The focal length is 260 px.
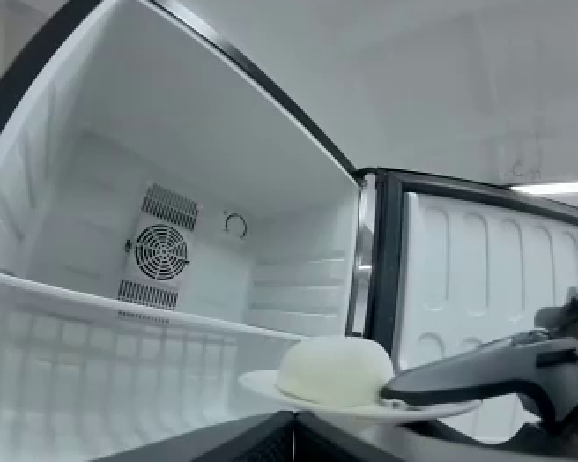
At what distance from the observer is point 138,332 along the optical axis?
0.319 metres

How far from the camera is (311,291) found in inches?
14.85

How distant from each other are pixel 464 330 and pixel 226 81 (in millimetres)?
396

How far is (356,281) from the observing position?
0.346 metres

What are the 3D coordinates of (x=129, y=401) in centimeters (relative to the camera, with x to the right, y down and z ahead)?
(-22.2, 22.5, 28.2)

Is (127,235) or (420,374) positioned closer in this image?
(420,374)

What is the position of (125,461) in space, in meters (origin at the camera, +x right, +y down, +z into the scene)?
(-0.047, 0.063, 0.050)

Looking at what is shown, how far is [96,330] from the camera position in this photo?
0.279m

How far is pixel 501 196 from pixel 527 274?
11.9 centimetres

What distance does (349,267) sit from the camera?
0.355 metres

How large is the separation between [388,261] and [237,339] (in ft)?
0.938

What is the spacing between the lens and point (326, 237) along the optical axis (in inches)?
15.60

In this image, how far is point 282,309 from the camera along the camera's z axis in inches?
15.68

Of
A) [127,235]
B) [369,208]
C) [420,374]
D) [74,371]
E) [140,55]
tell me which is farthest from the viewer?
[369,208]

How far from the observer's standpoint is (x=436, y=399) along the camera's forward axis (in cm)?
11.0

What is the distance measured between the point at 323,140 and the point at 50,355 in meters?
0.432

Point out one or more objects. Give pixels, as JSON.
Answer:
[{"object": "plate", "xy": [266, 385]}]
